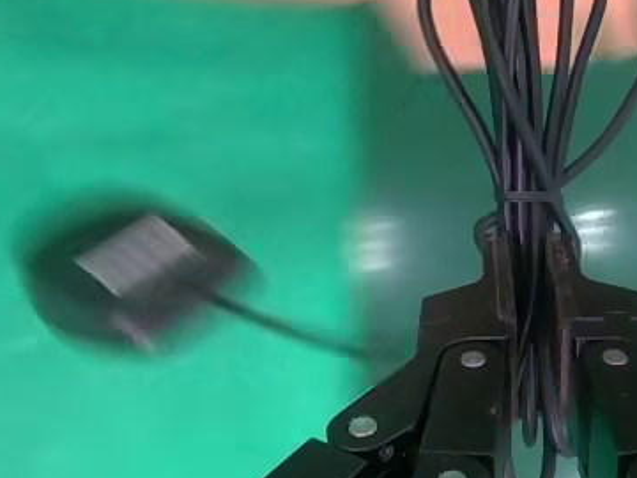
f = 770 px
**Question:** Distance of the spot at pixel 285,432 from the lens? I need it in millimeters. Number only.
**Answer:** 485

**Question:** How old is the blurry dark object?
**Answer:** Can't tell from the photo.

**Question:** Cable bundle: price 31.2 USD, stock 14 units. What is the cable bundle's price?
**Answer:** The cable bundle's price is 31.2 USD.

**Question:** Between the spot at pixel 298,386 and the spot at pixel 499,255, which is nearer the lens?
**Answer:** spot at pixel 499,255

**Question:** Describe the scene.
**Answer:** A black mechanical gripper with a bundle of dark cables reaches over a green surface. On the left is a blurred, dark, rounded object with a greyish rectangular patch, and a dark cord seems to run from it. The surface is brighter green on the left and darker on the right, where some light reflects.

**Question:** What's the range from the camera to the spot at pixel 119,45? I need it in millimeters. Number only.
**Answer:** 412

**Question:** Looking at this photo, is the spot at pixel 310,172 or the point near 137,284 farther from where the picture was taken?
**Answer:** spot at pixel 310,172

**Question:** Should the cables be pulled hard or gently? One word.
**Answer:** Gently

